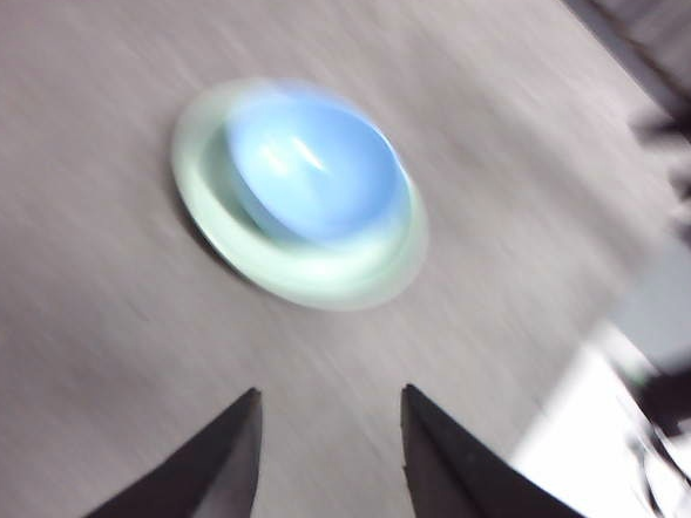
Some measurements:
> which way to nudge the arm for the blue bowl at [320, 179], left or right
Going by the photo, left.
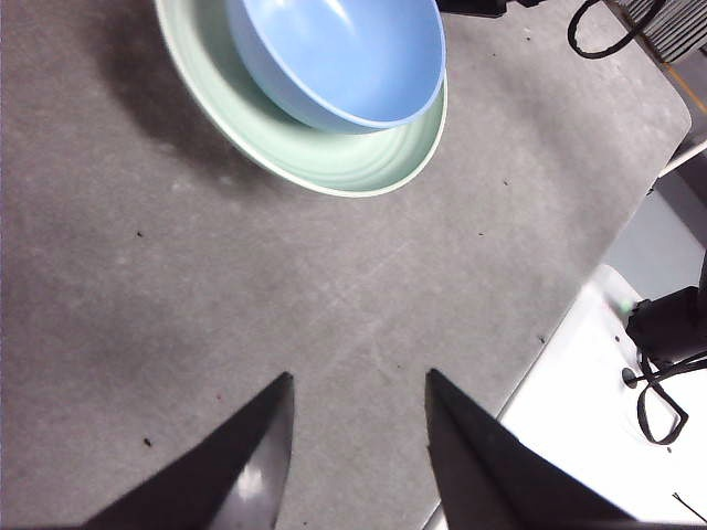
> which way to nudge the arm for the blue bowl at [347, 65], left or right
Going by the photo, left.
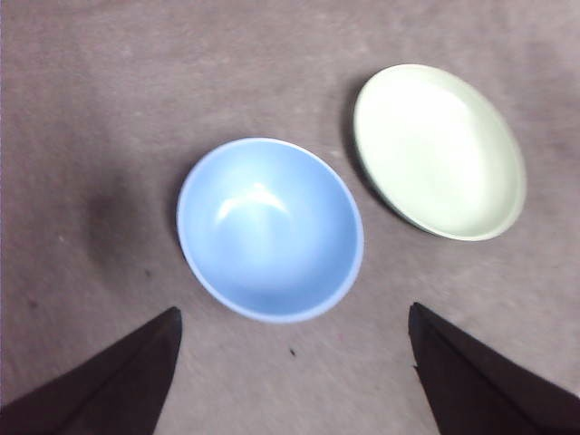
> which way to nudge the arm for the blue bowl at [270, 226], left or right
Going by the photo, left.
